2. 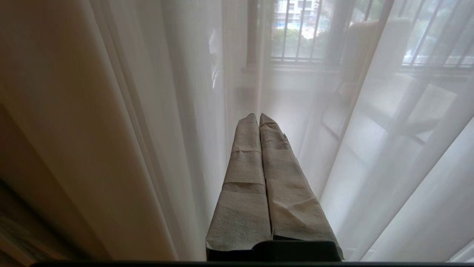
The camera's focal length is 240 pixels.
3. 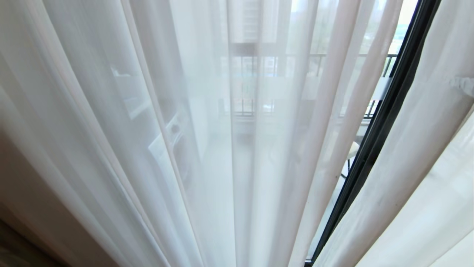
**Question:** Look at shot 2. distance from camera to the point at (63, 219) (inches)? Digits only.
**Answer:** 25.2

